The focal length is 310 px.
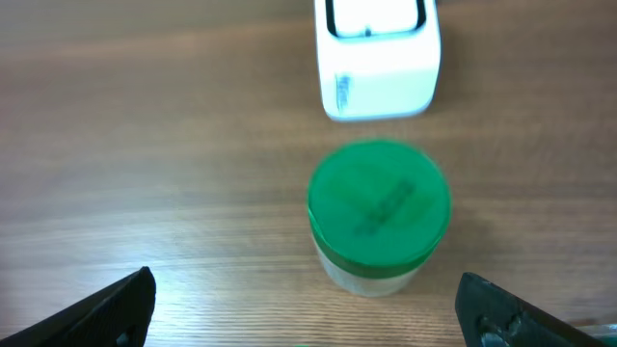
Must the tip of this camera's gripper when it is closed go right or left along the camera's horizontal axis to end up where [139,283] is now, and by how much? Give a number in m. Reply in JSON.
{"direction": "left", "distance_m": 0.046}

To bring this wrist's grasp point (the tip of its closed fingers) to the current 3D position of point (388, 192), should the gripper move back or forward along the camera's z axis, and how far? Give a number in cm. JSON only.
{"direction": "forward", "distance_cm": 5.2}

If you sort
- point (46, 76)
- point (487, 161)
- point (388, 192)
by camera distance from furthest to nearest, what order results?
1. point (46, 76)
2. point (487, 161)
3. point (388, 192)

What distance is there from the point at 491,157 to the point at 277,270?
185 millimetres

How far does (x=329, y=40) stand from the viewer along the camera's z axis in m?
0.235

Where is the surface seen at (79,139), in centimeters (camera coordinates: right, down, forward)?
(-22.7, -3.3, 31.1)

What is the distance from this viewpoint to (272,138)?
280 mm

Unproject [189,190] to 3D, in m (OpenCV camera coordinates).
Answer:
(-0.098, 0.015, 0.263)

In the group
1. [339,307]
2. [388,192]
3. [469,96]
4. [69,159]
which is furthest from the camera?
[69,159]

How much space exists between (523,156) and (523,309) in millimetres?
213

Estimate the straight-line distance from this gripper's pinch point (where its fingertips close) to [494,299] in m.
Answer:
0.050

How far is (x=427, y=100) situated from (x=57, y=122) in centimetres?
36.8

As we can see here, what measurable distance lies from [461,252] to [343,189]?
11.5 centimetres

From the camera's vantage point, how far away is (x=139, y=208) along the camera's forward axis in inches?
10.23

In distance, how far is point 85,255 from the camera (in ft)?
0.799

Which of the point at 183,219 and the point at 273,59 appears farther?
the point at 273,59

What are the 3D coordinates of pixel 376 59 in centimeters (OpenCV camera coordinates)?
(5.2, -8.3, 22.9)

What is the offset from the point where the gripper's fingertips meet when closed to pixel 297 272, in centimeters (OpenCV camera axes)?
(-0.5, 3.4, 12.2)

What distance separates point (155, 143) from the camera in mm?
295

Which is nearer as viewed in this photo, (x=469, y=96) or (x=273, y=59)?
(x=469, y=96)

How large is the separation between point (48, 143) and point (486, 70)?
0.434 metres

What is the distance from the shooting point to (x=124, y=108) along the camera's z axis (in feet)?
1.066

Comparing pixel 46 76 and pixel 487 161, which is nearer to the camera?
pixel 487 161

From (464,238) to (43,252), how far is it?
324mm

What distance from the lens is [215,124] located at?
29.7 centimetres

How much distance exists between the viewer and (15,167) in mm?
302

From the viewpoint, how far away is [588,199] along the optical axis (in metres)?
0.217
